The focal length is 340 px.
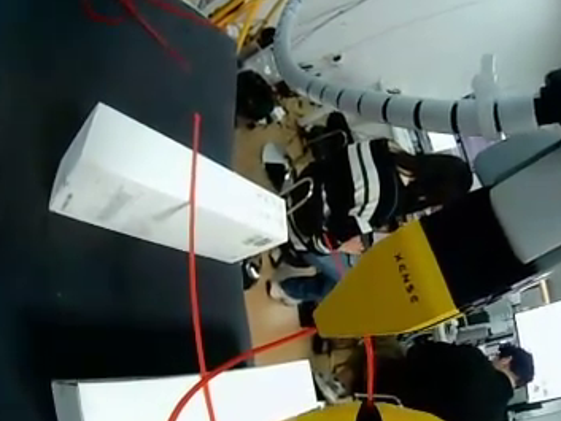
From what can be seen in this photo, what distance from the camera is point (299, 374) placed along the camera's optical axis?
350mm

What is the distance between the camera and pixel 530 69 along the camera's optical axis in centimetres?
258.3

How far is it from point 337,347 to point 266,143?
4.656 ft

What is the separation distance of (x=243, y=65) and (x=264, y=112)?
434mm

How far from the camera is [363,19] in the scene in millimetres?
2307

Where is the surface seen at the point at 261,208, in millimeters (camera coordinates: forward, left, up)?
(407, 23, 2)

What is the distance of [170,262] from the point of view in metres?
0.405

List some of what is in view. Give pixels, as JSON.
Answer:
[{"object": "tape", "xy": [194, 269]}]

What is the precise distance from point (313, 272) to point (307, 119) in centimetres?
142.2

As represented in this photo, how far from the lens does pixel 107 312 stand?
312 mm

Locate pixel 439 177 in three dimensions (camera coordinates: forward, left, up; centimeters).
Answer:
(107.8, -54.7, 12.9)

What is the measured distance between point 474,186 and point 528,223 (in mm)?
1202

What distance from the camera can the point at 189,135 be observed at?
1.664ft

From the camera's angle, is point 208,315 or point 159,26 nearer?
point 208,315

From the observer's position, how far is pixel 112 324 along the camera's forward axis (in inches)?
12.21

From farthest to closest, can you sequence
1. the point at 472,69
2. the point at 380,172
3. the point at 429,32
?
the point at 472,69
the point at 429,32
the point at 380,172

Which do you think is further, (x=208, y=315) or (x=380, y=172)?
(x=380, y=172)

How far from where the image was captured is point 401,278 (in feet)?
0.268
